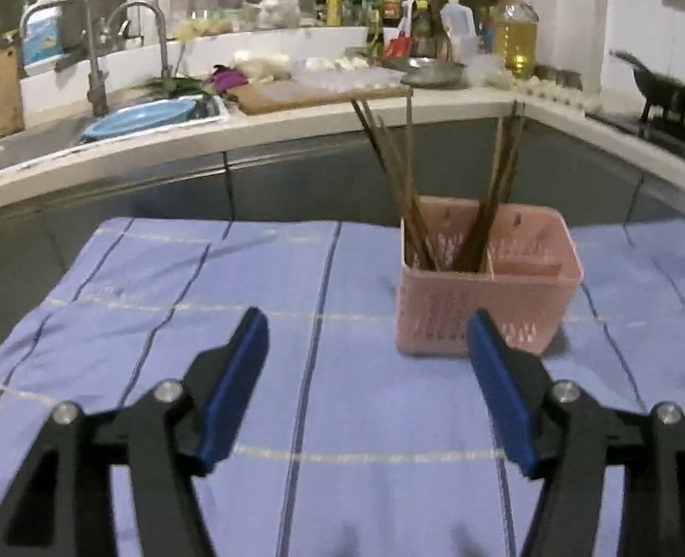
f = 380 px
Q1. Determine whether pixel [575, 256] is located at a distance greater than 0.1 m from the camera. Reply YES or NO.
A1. YES

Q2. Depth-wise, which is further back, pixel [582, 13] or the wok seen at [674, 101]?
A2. pixel [582, 13]

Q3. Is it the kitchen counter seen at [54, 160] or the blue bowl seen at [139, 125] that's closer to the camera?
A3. kitchen counter

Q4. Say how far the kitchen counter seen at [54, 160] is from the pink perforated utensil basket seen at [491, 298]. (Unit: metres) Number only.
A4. 0.733

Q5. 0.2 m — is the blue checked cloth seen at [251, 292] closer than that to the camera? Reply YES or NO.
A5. NO

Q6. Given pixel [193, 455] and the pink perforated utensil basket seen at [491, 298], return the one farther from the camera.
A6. pink perforated utensil basket seen at [491, 298]

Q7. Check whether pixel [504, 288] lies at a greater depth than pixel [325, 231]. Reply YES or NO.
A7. NO

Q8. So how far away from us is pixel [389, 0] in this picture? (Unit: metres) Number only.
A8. 1.060

